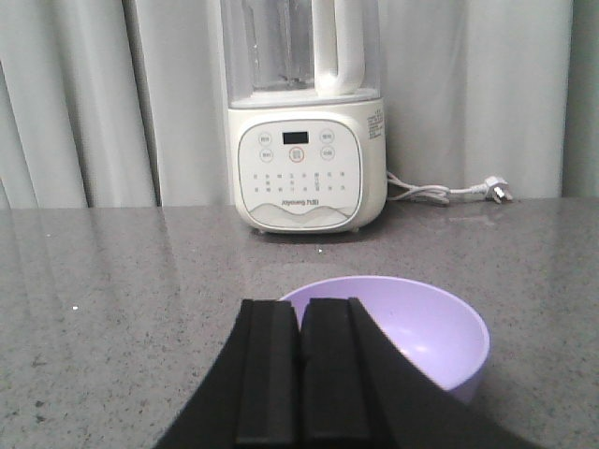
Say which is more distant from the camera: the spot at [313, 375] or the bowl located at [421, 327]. bowl located at [421, 327]
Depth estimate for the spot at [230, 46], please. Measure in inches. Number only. 23.8
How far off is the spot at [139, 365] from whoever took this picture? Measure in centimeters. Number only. 35.5
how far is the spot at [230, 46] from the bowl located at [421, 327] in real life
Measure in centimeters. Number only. 44.6
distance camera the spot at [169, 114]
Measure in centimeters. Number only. 74.5
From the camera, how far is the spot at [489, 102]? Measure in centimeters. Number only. 67.1
